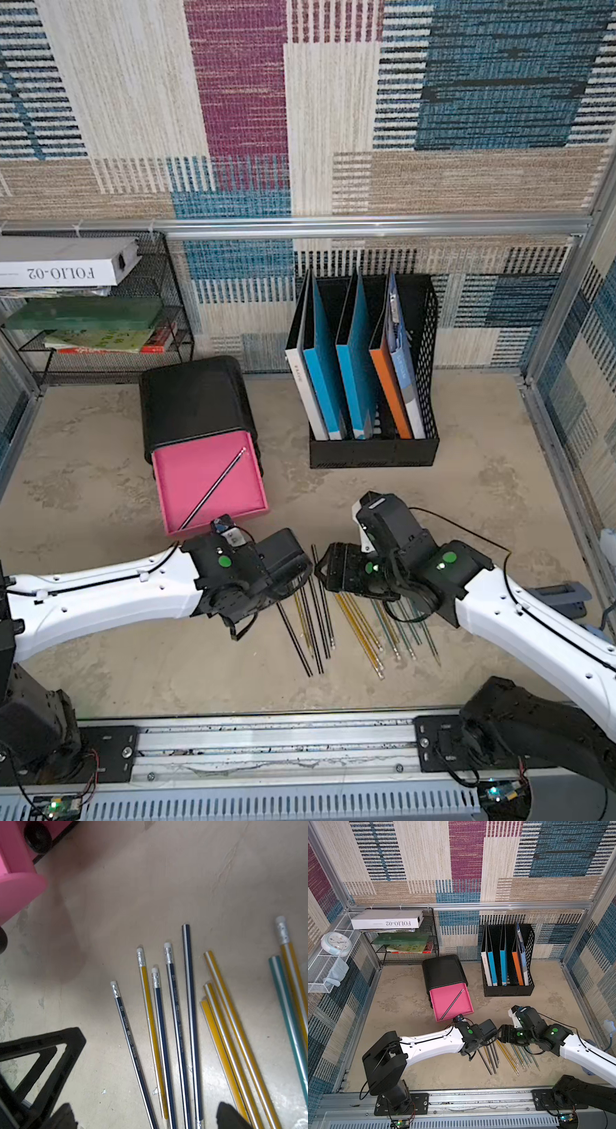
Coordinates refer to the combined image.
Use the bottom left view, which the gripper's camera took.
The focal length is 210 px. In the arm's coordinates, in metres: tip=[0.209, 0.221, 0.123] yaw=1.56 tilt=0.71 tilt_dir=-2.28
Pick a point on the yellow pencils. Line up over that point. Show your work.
Yellow pencils: pixel (227, 1034)
Where the gripper would land: (213, 1057)
Error right in the image ≈ 0.013 m
Error up in the image ≈ 0.021 m
Image right, in the arm's axes = (cos(yaw), sin(yaw)) = (cos(1.56), sin(1.56)) = (0.011, 1.000)
Image up, in the arm's axes = (-sin(yaw), cos(yaw)) = (-1.000, 0.011)
Move = error right × image right + error up × image up = 0.013 × (0.011, 1.000) + 0.021 × (-1.000, 0.011) = (-0.021, 0.013) m
Target = tip + move = (0.209, 0.221) + (-0.021, 0.013) = (0.188, 0.234) m
Distance to move = √((-0.021)² + 0.013²) = 0.025 m
Lined up to begin with (within 0.02 m)? 0.025 ≥ 0.02, so no
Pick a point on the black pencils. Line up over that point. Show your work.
Black pencils: pixel (179, 1041)
Where the gripper would land: (213, 1057)
Error right in the image ≈ -0.030 m
Error up in the image ≈ 0.011 m
Image right, in the arm's axes = (cos(yaw), sin(yaw)) = (cos(1.56), sin(1.56)) = (0.011, 1.000)
Image up, in the arm's axes = (-sin(yaw), cos(yaw)) = (-1.000, 0.011)
Move = error right × image right + error up × image up = -0.030 × (0.011, 1.000) + 0.011 × (-1.000, 0.011) = (-0.011, -0.030) m
Target = tip + move = (0.209, 0.221) + (-0.011, -0.030) = (0.198, 0.191) m
Distance to move = √((-0.011)² + (-0.030)²) = 0.032 m
Lined up to begin with (within 0.02 m)? 0.032 ≥ 0.02, so no
